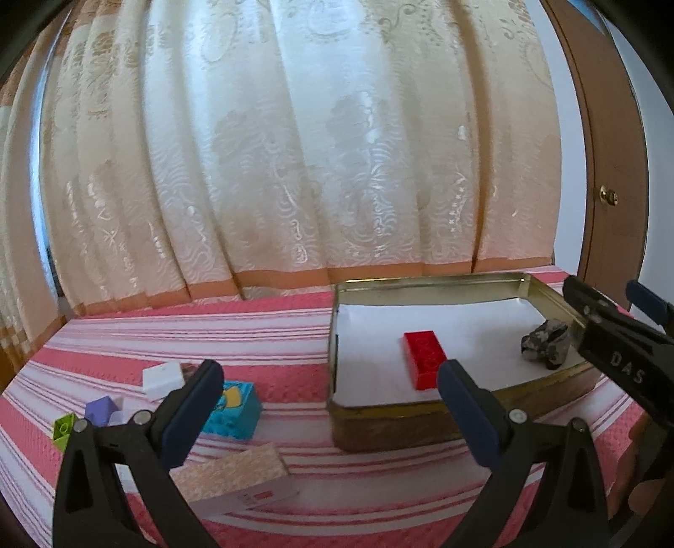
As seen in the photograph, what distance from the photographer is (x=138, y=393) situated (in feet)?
0.692

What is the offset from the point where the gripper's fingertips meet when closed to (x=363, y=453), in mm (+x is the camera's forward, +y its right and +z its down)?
(28, 25, 86)

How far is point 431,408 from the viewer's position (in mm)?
137

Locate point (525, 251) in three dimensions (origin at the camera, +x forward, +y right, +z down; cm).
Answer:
(41.8, 40.9, -7.8)

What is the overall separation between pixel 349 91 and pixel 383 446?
407 millimetres

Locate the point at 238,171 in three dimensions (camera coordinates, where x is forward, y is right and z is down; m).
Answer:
(0.339, -0.136, -0.174)

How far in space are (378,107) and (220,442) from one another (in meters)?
0.426

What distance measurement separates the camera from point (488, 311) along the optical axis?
0.298 meters

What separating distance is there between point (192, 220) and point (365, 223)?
26.1 cm

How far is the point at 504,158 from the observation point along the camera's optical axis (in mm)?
317

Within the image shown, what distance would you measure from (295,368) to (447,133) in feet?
1.291

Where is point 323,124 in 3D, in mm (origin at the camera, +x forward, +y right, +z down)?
(315, -9, -234)

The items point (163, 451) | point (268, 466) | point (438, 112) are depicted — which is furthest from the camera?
point (438, 112)

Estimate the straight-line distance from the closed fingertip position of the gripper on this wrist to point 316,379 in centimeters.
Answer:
12.0

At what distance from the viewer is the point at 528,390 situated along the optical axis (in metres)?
0.130

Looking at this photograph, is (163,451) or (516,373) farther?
(516,373)

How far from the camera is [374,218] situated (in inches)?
14.67

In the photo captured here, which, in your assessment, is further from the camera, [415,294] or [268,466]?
[415,294]

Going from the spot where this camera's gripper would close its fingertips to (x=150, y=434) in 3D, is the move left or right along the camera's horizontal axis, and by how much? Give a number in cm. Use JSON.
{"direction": "left", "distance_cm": 5.5}

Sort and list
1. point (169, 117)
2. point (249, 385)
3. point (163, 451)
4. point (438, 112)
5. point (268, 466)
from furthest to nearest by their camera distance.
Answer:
point (438, 112) → point (169, 117) → point (249, 385) → point (268, 466) → point (163, 451)

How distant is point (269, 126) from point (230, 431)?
0.351m

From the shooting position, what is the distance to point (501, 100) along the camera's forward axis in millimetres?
265

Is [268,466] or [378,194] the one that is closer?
[268,466]

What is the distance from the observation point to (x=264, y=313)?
367 millimetres

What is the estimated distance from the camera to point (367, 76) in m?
0.267

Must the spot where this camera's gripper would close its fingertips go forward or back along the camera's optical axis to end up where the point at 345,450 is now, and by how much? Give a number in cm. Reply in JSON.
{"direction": "forward", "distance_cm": 3.1}

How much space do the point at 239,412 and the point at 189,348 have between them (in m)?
0.173
